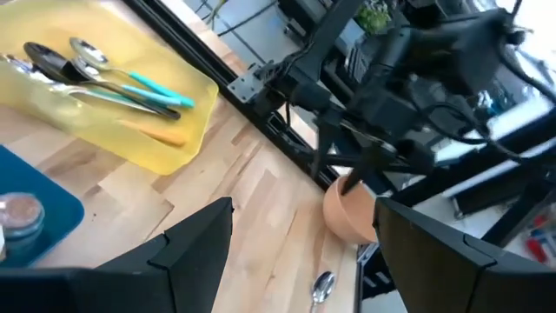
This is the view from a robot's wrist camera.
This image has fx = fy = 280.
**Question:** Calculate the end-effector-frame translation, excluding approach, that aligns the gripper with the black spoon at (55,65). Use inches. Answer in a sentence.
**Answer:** You point straight at the black spoon at (55,65) after moving 11.7 in left and 1.8 in up.

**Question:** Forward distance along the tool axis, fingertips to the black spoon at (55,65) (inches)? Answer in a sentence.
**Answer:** Measured along the approach axis, the fingertips are short of the black spoon at (55,65) by 10.8 in.

